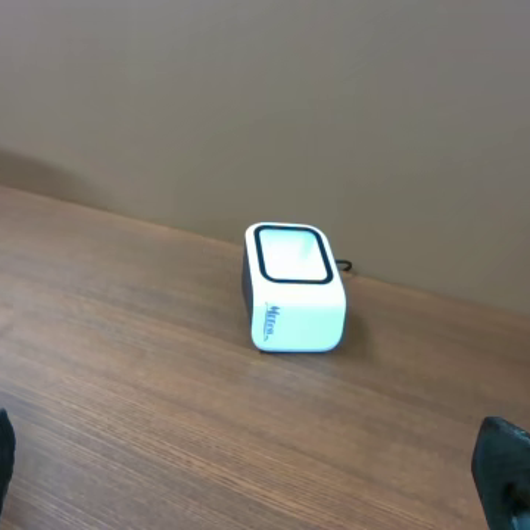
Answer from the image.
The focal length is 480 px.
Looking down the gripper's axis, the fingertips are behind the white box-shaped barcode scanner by thirty-three centimetres.
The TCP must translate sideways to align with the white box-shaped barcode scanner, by four centimetres right.
